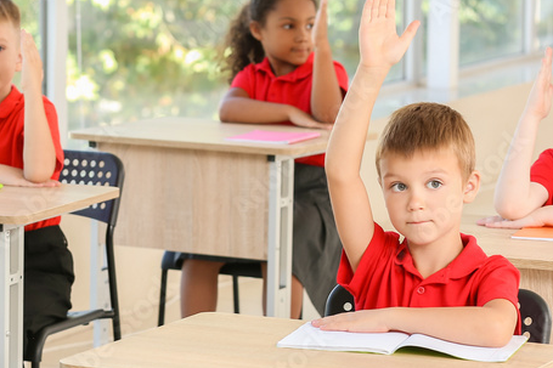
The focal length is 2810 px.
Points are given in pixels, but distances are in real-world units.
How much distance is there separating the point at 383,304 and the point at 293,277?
12.3 feet

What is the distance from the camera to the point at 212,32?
1059 centimetres

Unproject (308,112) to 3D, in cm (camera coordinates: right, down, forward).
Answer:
(9, -21, 814)

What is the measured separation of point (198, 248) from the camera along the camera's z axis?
24.5ft

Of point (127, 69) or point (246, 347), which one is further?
point (127, 69)

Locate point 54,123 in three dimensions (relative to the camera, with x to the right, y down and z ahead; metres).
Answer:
(-0.51, -0.14, 6.48)

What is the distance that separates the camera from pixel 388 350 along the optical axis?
12.3 ft

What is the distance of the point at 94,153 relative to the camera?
689cm

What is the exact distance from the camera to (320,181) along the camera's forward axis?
7.83 meters

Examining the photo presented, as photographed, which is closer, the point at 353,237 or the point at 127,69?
the point at 353,237

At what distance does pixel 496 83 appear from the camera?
1315 centimetres

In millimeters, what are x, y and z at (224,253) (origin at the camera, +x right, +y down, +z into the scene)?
(-137, 182, 7399)

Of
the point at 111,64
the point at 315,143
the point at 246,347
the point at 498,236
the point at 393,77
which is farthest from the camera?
the point at 393,77

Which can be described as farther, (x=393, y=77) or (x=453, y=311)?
(x=393, y=77)

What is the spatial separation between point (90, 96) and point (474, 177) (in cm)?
520

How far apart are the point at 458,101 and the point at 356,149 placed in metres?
7.82

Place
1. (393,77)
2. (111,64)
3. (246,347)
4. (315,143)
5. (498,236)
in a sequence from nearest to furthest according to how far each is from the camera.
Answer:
(246,347) < (498,236) < (315,143) < (111,64) < (393,77)

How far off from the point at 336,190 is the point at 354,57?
7.94m

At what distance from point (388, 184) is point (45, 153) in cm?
216

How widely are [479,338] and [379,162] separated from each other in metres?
0.47

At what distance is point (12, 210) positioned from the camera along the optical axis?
558cm

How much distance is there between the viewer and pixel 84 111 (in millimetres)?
9373

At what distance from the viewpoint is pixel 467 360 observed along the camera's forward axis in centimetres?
374
